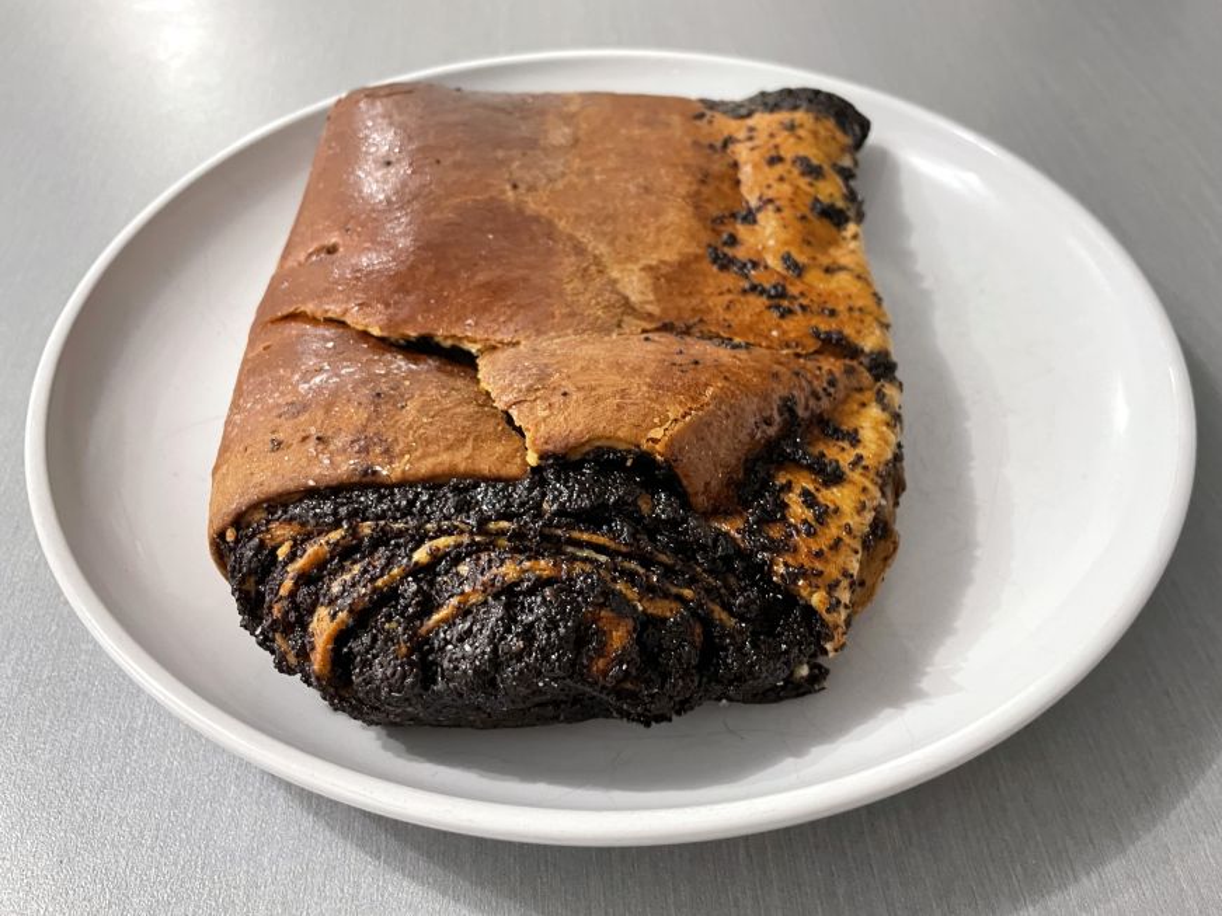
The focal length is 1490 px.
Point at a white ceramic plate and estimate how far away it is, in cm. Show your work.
Location: (919, 658)
Edges: (35, 507), (1189, 473)
Span in the image = √((1189 − 35)² + (507 − 473)²) = 1155 px
Actual span ≈ 23.1 cm
Distance = focal length × actual span ÷ span in the image = 1490 × 23.1 ÷ 1155 = 29.8 cm
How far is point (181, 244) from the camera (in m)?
0.36
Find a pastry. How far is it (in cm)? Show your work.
Location: (563, 410)
Edges: (243, 606), (860, 219)
Span in the image = √((860 − 243)² + (606 − 219)²) = 728 px
Actual span ≈ 13.2 cm
Distance = focal length × actual span ÷ span in the image = 1490 × 13.2 ÷ 728 = 27.0 cm
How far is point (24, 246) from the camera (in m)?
0.40
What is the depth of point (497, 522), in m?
0.25
